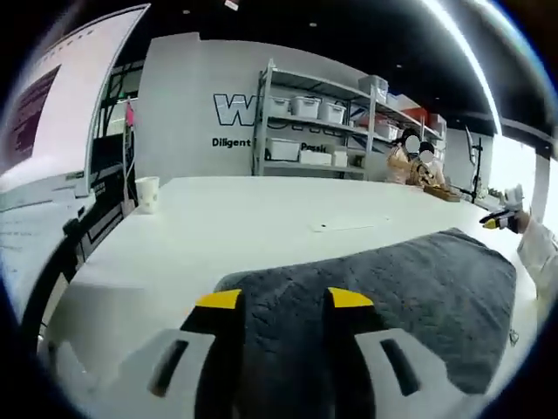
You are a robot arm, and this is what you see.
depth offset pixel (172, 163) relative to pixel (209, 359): 2.08m.
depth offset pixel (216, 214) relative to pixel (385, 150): -2.57m.
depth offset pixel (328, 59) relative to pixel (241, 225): 1.87m.
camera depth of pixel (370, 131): 2.21m.
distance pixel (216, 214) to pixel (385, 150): 3.52m.
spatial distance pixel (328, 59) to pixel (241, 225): 3.25m.
